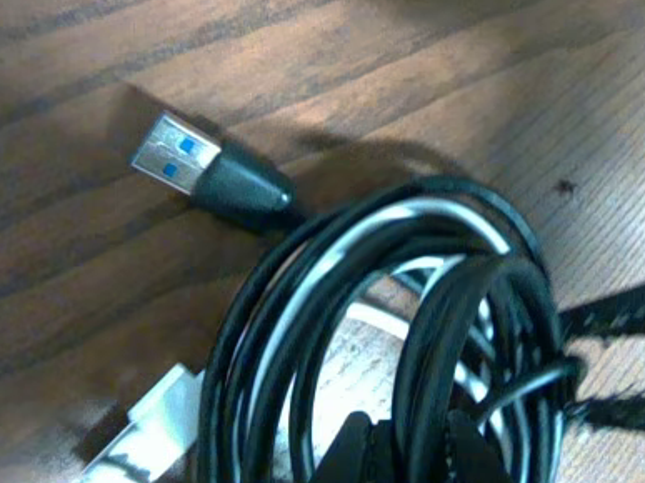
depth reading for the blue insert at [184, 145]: 11.4 centimeters
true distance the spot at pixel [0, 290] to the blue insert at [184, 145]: 4.2 centimeters
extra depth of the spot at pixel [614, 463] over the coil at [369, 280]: 6.5 centimeters
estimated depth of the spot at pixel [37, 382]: 10.8 centimeters
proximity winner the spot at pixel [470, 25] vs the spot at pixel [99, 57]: the spot at pixel [99, 57]
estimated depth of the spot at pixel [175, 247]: 11.8 centimeters
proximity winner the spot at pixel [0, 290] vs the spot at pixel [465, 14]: the spot at pixel [0, 290]
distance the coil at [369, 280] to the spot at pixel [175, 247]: 4.1 centimeters
